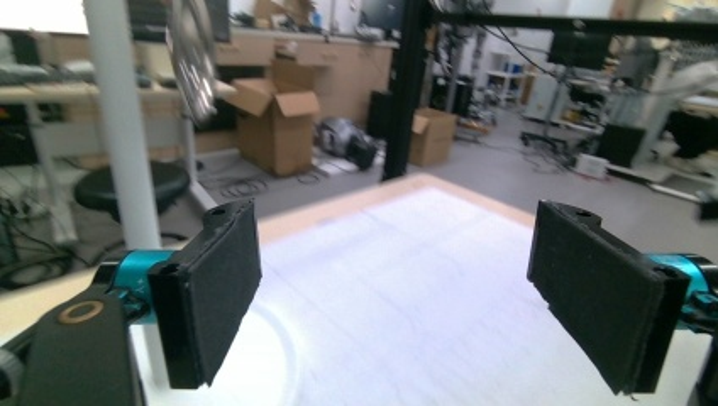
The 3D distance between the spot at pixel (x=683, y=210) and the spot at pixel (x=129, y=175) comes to 10.8 ft.
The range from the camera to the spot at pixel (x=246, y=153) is 8.6 ft.
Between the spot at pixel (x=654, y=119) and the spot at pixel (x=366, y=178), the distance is 8.3 ft.
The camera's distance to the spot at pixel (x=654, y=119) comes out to 10.0 ft.
